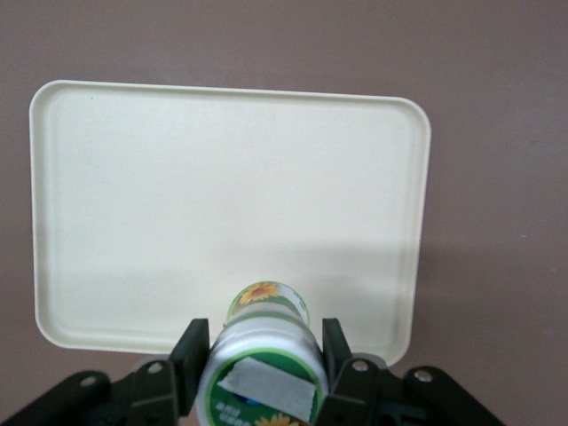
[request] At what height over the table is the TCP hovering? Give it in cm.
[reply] 20
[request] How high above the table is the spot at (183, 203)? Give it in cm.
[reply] 0
